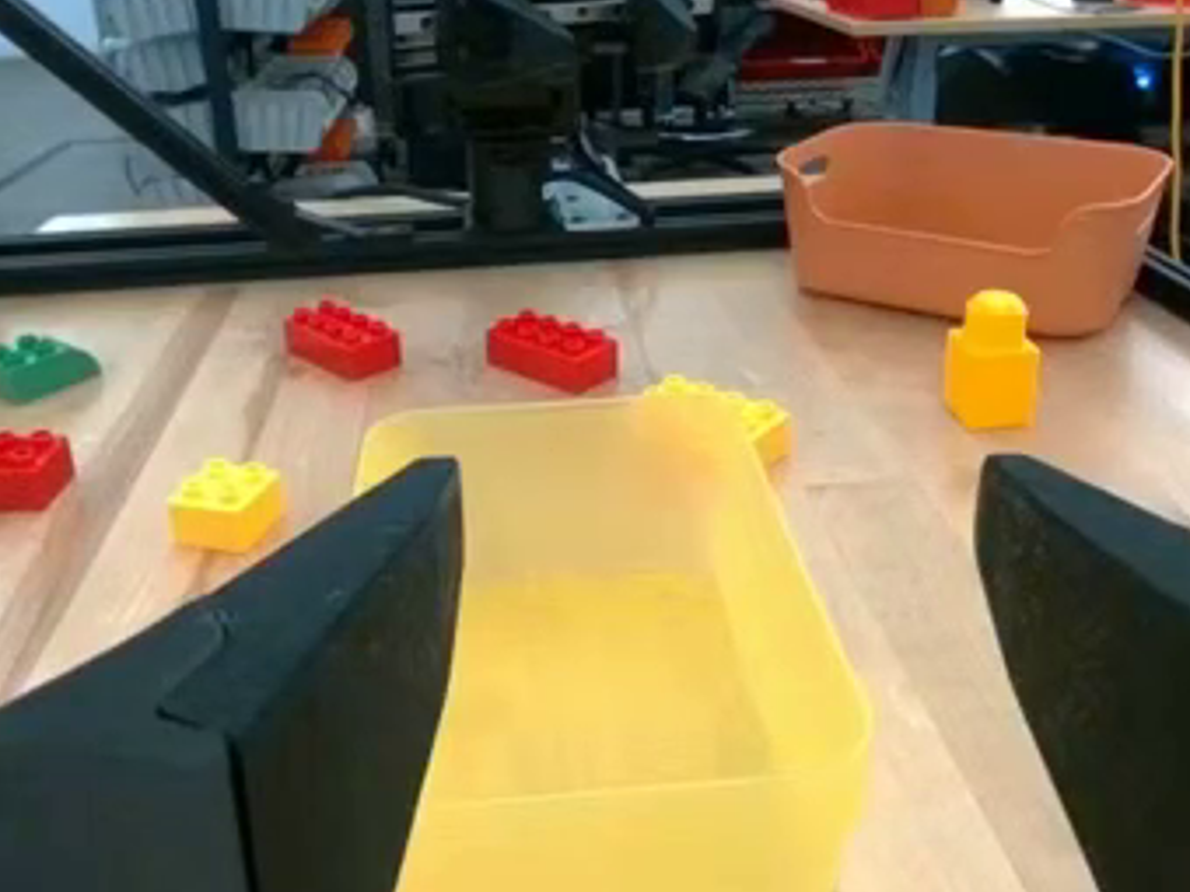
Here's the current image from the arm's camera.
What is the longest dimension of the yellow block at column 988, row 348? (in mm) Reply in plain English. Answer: It comes to about 61mm.
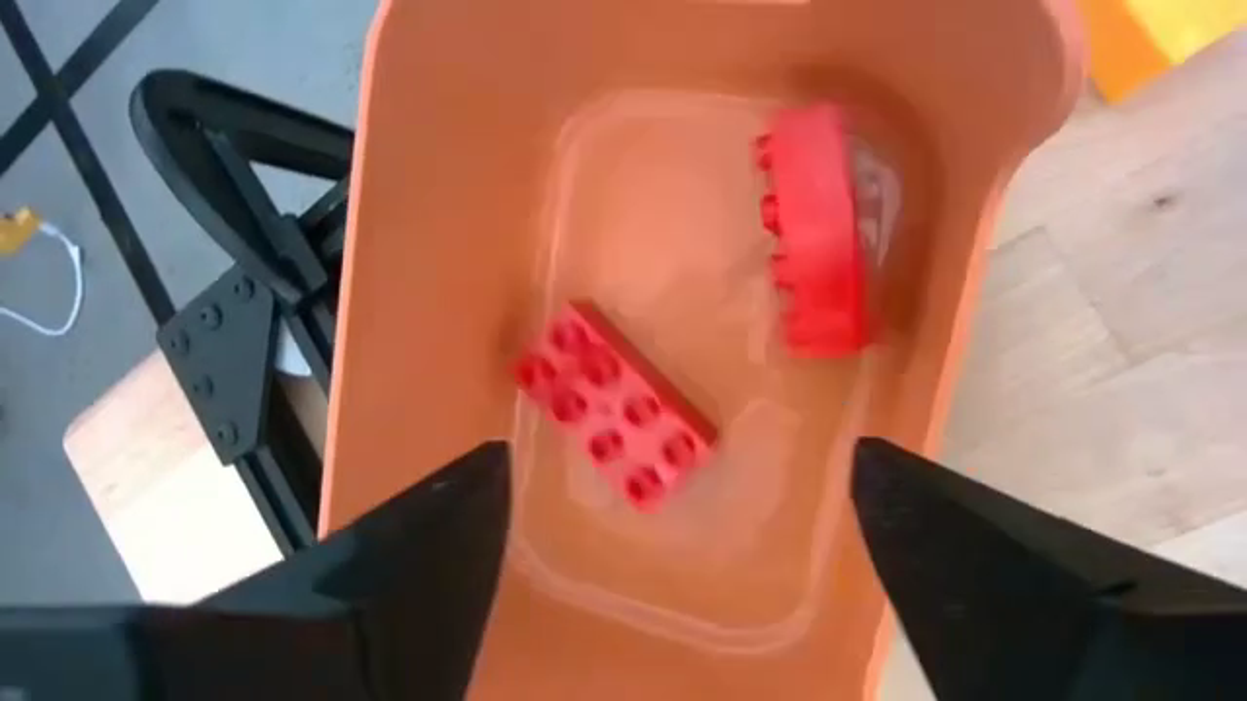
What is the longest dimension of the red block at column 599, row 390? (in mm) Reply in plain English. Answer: It comes to about 62mm.
